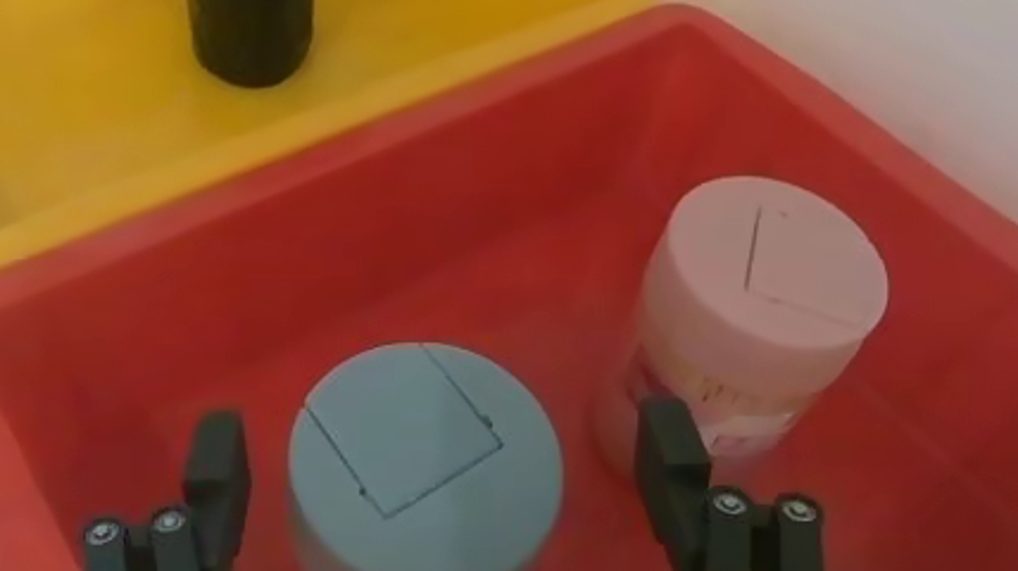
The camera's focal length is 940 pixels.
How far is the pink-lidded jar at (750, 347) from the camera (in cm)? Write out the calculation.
Actual span ≈ 4.3 cm
Edges: (641, 297), (830, 384)
Span in the image = √((830 - 641)² + (384 - 297)²) = 208 px
Distance = focal length × actual span / span in the image = 940 × 4.3 / 208 = 19.4 cm
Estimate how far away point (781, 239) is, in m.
0.21
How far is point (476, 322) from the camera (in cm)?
28.2
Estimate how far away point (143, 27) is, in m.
0.36
